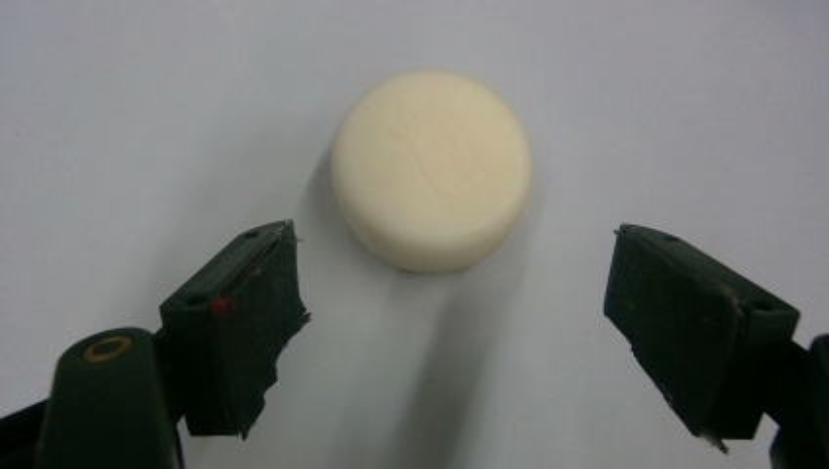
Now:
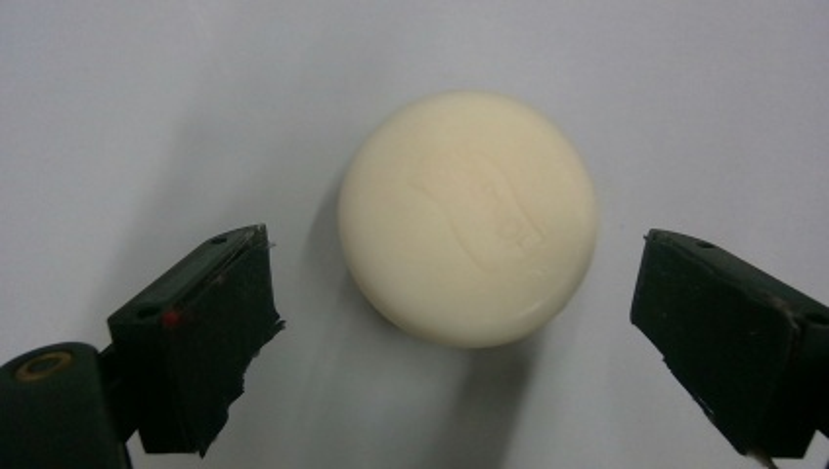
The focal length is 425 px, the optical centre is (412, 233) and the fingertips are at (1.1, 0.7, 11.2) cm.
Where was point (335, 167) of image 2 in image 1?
[330, 135]
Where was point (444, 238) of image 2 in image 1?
[412, 172]
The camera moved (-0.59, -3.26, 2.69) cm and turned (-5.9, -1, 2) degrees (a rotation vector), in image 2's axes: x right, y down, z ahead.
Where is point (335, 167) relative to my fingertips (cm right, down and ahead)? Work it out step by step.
Same point in image 1: (330, 135)
Lens distortion: small
Without the rotation = (330, 135) rotated by (5.9, 1, -2) degrees = (331, 91)
Parallax in y = 91 - 167 = -76 px
Pixels from centre = 91 - 233 = -142 px
Depth = (focal length × move down - pixels from centre × move ahead) / parallax = (425 × (-3.26) - (-142) × 2.69) / (-76) = (-1385.5 - (-381.98)) / (-76) = -1003.52 / (-76) = 13.2 cm
Right of the camera = (x - centre x) × depth / focal length = (335 - 412) × 13.2 / 425 = -2.4 cm
Down from the camera = (y - centre y) × depth / focal length = (167 - 233) × 13.2 / 425 = -2.0 cm
From the fingertips = (right, down, depth) - fingertips = (-2.4, -2.0, 13.2) - (1.1, 0.7, 11.2) = (-3.5, -2.7, 2.0) cm
Is that point where the fingertips would close? no
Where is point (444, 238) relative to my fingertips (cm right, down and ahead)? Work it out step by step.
Same point in image 1: (412, 172)
Lens distortion: small
Without the rotation = (412, 172) rotated by (5.9, 1, -2) degrees = (417, 126)
Parallax in y = 126 - 238 = -112 px
Pixels from centre = 126 - 233 = -107 px
Depth = (focal length × move down - pixels from centre × move ahead) / parallax = (425 × (-3.26) - (-107) × 2.69) / (-112) = (-1385.5 - (-287.83)) / (-112) = -1097.67 / (-112) = 9.8 cm
Right of the camera = (x - centre x) × depth / focal length = (444 - 412) × 9.8 / 425 = 0.7 cm
Down from the camera = (y - centre y) × depth / focal length = (238 - 233) × 9.8 / 425 = 0.1 cm
From the fingertips = (right, down, depth) - fingertips = (0.7, 0.1, 9.8) - (1.1, 0.7, 11.2) = (-0.4, -0.6, -1.4) cm
Is that point where the fingertips would close? yes
